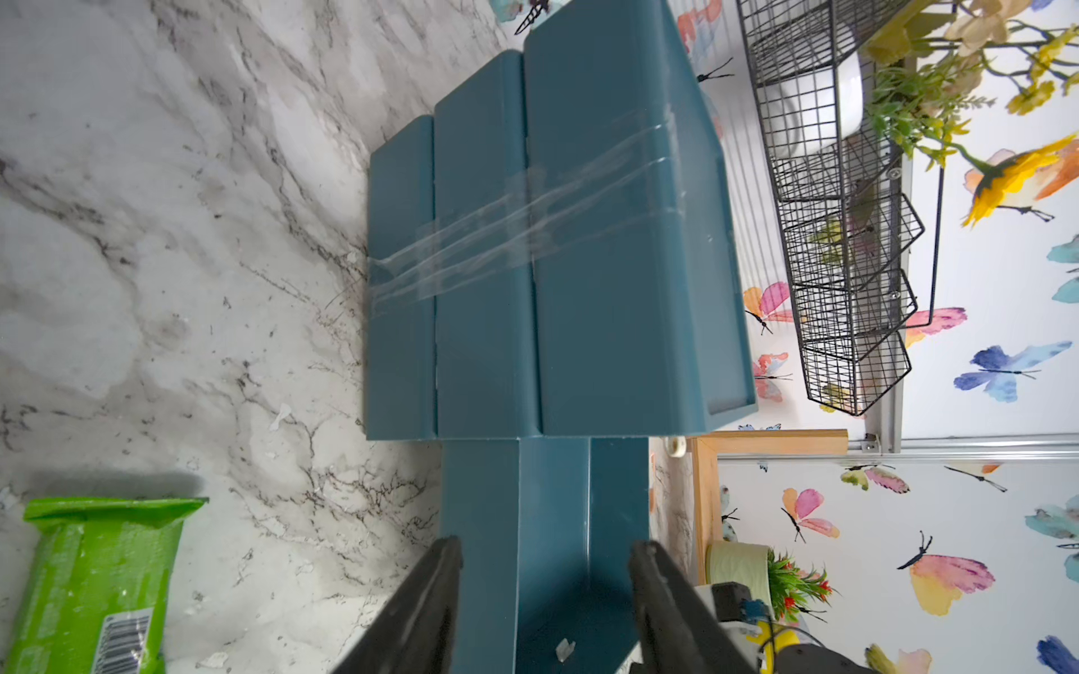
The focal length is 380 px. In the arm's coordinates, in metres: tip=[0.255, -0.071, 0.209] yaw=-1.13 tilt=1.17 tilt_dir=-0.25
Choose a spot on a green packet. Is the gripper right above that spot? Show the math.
Green packet: at (103, 595)
Where the gripper would land: (233, 517)
Error right in the image: about -0.043 m
Error up in the image: about -0.023 m
Image right, in the arm's axes = (cos(yaw), sin(yaw)) = (cos(-1.13), sin(-1.13)) = (0.427, -0.904)
Image up, in the arm's axes = (-sin(yaw), cos(yaw)) = (0.904, 0.427)
Move = error right * image right + error up * image up = -0.043 * (0.427, -0.904) + (-0.023) * (0.904, 0.427) = (-0.039, 0.029) m
Goal = tip + move = (0.255, -0.071) + (-0.039, 0.029) = (0.216, -0.042) m
Distance to move = sqrt((-0.039)^2 + 0.029^2) = 0.049 m
Lined up (within 0.02 m)? 0.049 >= 0.02, so no
